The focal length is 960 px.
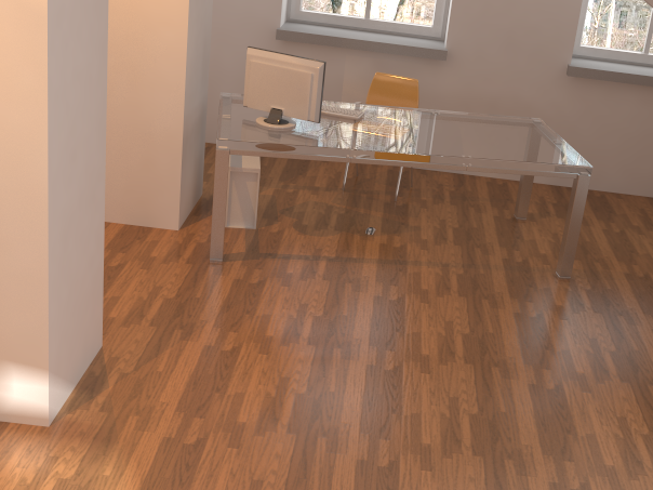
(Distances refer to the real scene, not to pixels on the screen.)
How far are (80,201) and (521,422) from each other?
2.17m

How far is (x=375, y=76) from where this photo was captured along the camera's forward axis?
7122mm

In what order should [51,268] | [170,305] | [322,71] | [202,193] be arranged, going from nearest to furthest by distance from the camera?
[51,268]
[170,305]
[322,71]
[202,193]

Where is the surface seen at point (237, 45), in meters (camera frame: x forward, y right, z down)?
(7.56, -0.70, -1.57)

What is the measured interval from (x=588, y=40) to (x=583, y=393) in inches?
220

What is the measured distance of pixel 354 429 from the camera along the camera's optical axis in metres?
4.20

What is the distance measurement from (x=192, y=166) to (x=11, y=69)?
2815 millimetres

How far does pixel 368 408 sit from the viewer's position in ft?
14.3

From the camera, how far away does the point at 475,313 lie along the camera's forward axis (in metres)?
5.38

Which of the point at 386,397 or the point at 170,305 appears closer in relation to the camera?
the point at 386,397

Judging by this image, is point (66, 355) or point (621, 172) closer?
point (66, 355)

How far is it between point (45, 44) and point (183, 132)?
242 cm

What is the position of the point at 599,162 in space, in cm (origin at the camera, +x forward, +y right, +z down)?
(763, 222, -67)

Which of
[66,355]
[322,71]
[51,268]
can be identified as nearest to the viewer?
[51,268]

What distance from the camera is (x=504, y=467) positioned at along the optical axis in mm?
4028

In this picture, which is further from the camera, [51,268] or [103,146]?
[103,146]

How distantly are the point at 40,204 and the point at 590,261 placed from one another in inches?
151

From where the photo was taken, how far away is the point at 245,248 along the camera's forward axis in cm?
594

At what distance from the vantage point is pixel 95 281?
174 inches

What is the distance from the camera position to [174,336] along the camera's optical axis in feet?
15.8

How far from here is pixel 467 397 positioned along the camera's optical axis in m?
4.53

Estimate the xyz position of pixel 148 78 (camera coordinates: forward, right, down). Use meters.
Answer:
(5.75, -1.05, -0.99)

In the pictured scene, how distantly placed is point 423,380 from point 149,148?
2.35 m
